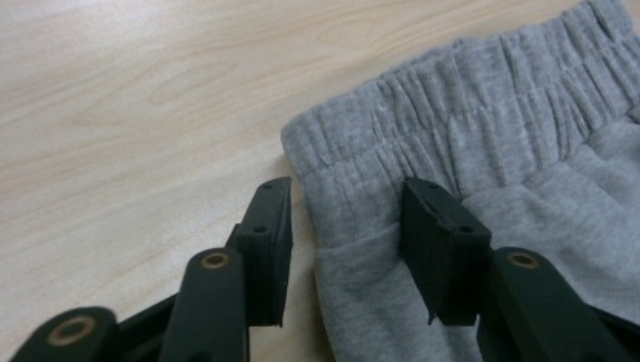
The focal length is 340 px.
[request] Tell me how far into the scene the spot at pixel (390, 290) sits, measured from the camera. I need it in centimeters. Digits only.
[reply] 9.3
[request] I'm wondering how far the spot at pixel (340, 77) is from the spot at pixel (154, 63). I need it in centimeters. Digits only.
[reply] 7.6
[request] what depth is the spot at pixel (336, 70) at
I need it in centimeters. Digits only.
[reply] 14.8
[request] At what distance from the camera does the spot at pixel (340, 77) appear in centimeters? Digits only.
[reply] 14.7
